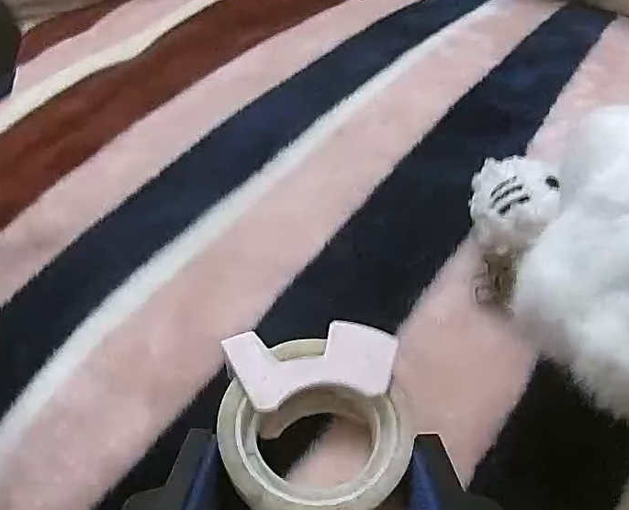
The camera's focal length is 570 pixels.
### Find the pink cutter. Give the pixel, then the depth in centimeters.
x=314, y=445, 12 cm

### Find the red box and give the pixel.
no red box in this image

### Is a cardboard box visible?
nope

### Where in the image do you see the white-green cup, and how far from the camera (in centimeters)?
no white-green cup in this image

